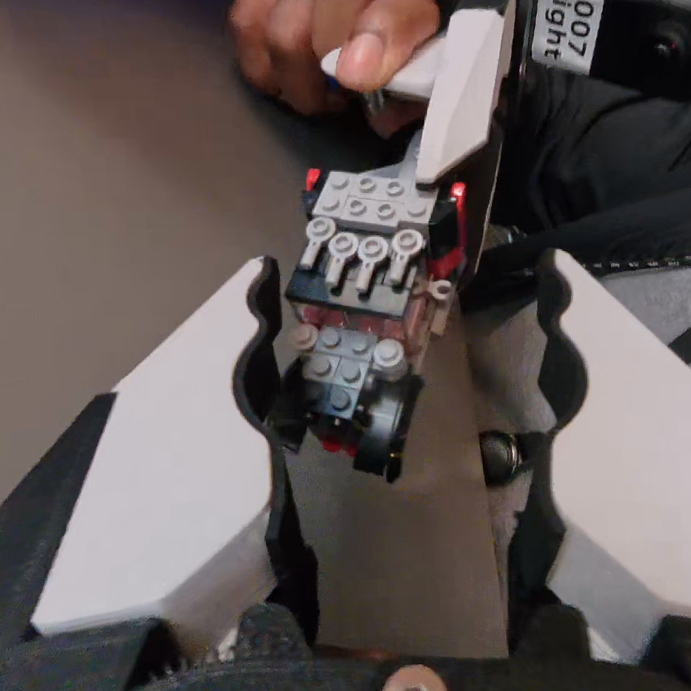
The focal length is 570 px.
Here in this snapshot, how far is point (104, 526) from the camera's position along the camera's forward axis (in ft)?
0.247

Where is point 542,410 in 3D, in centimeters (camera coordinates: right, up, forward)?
(12.9, -4.1, 35.4)

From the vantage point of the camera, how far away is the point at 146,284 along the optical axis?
0.171 meters

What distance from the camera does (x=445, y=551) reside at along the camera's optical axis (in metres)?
0.258

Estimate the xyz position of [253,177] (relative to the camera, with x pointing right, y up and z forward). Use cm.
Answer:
(-3.6, 7.0, 23.8)

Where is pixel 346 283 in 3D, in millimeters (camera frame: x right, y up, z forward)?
(1, 16, 144)

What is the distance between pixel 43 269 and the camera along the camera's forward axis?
14.6cm

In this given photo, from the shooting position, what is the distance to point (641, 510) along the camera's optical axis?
69mm

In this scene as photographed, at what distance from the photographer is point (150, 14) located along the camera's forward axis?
22.2 centimetres

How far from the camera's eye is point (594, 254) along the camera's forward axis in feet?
1.232

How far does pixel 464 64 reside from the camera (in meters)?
0.155

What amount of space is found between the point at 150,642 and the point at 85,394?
91 mm

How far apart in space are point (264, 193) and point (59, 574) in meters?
0.193

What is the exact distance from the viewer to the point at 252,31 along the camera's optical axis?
0.228 meters
